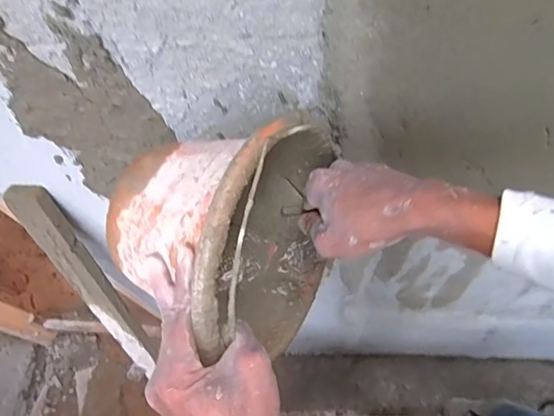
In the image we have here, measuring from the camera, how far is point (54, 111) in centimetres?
63.5

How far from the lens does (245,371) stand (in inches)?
12.86

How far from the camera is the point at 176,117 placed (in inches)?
24.84

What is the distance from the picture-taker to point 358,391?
2177 mm

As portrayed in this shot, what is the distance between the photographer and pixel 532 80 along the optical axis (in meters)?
0.51

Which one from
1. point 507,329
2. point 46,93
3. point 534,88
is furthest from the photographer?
point 507,329

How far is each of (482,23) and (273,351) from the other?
0.41 metres

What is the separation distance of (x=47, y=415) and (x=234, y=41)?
2.59m

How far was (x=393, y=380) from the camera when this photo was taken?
2250mm

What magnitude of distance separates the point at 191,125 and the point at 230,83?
0.11 meters

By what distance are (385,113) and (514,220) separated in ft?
0.98

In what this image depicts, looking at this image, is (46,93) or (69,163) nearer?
(46,93)

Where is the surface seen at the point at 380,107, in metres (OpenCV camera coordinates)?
(0.136, -0.132, 0.569)

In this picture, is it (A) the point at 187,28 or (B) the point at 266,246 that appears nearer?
(A) the point at 187,28

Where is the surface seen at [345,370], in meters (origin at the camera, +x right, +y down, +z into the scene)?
(0.350, 0.820, 2.200)

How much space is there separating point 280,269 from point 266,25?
0.923 feet

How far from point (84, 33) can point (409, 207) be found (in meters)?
0.42

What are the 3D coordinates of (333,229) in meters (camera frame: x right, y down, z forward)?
(0.050, 0.019, 0.388)

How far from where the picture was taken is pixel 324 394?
2324mm

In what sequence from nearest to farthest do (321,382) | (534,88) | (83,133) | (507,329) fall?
1. (534,88)
2. (83,133)
3. (507,329)
4. (321,382)

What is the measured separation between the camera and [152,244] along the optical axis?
1.272 ft

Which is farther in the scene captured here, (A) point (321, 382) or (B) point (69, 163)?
(A) point (321, 382)

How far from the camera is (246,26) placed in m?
0.48
